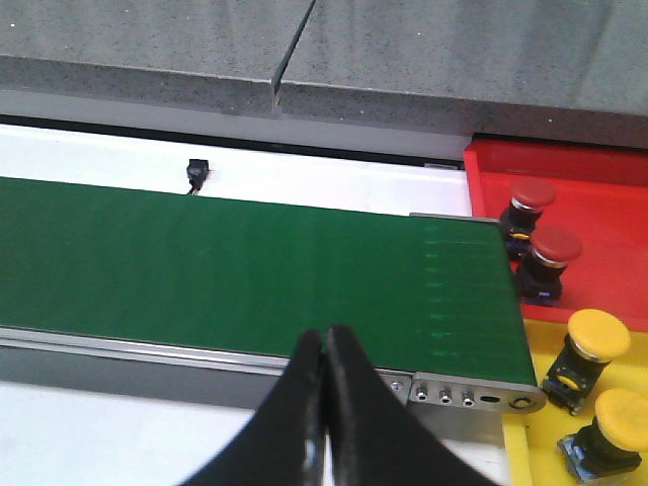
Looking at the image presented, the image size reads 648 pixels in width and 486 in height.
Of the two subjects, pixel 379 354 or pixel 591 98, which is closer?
pixel 379 354

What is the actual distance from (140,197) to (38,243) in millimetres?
83

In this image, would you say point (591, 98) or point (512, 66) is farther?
point (512, 66)

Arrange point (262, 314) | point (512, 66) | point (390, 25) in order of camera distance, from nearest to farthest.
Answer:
point (262, 314), point (512, 66), point (390, 25)

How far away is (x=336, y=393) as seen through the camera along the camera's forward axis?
0.086 metres

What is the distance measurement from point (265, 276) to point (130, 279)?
9.7 centimetres

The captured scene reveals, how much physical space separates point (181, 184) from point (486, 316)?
0.359 meters

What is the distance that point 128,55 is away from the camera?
0.569m

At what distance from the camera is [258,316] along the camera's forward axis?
33.9 cm

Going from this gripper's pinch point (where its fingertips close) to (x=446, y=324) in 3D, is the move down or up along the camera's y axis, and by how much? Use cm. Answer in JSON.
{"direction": "down", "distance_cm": 3.1}

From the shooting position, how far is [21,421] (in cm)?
35.6

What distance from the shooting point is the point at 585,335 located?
32.3 cm

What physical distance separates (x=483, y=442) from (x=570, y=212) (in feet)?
0.947

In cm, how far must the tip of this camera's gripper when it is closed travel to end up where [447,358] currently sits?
22.1

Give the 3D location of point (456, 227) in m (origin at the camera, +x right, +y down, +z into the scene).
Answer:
(0.110, -0.003, 0.407)

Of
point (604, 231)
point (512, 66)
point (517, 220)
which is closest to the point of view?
point (517, 220)

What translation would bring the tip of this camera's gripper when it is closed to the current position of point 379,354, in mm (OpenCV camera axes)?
(34, 47, 203)

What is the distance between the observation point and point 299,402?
8.1 centimetres

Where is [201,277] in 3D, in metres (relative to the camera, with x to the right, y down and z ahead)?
(-0.086, 0.034, 0.362)

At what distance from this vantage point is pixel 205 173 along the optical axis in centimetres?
55.7

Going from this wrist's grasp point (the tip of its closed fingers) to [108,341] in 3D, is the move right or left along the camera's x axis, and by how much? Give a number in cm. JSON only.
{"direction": "left", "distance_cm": 14.1}

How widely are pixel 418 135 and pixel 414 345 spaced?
0.307 metres

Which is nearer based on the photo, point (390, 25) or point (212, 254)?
point (212, 254)

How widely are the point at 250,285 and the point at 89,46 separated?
0.402 metres

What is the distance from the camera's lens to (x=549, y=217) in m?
0.524

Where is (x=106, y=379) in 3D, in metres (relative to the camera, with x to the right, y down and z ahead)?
(-0.152, 0.105, 0.356)

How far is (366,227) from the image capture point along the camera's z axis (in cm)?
40.5
